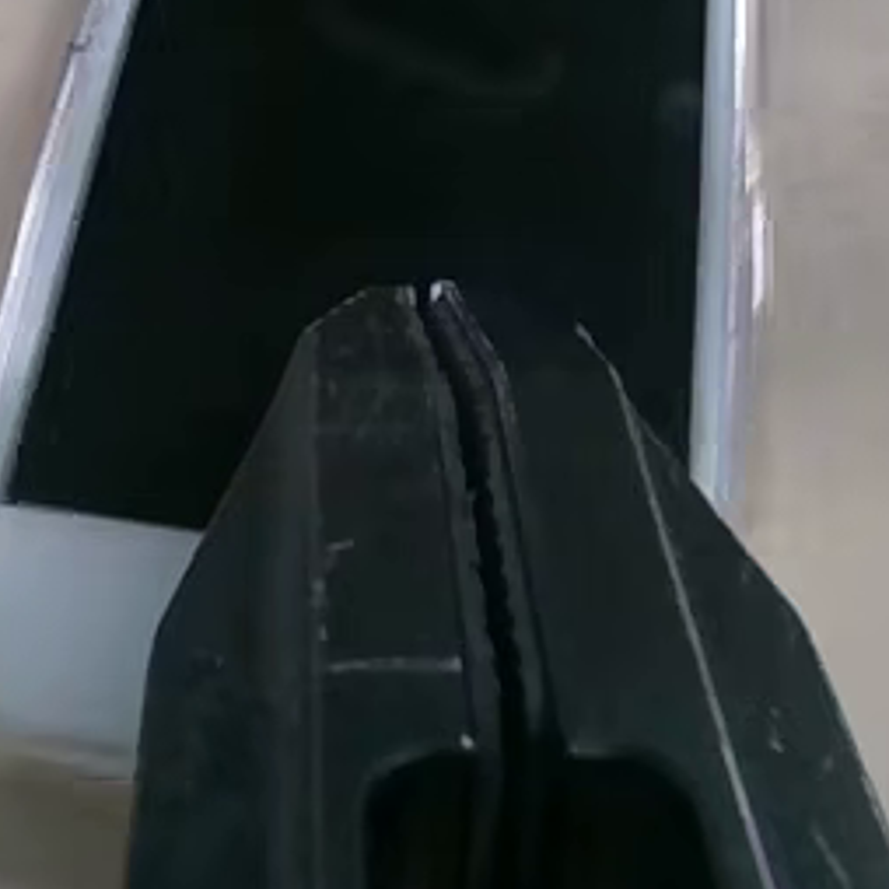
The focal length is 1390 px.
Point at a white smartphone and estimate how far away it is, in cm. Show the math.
Position in the image: (418, 29)
Edges: (61, 96), (753, 310)
Size in pixels = sqrt((753 - 61)^2 + (310 - 96)^2) = 724 px
Actual size: about 6.2 cm
Distance = focal length * actual size / size in pixels = 1390 * 6.2 / 724 = 11.9 cm
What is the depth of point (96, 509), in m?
0.104
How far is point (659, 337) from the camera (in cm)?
10.8
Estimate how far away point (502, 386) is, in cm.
7.8
